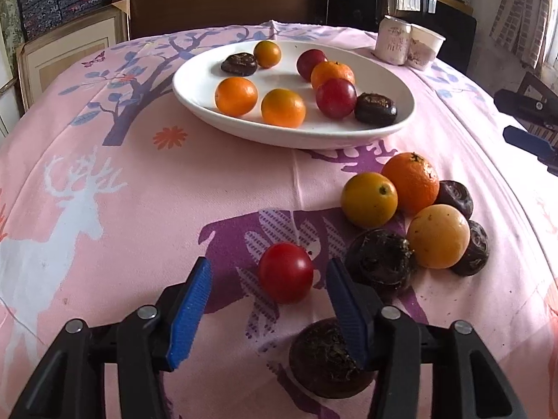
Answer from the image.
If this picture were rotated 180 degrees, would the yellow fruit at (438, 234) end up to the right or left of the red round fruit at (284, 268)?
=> left
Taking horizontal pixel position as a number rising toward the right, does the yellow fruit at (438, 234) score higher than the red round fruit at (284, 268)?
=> yes
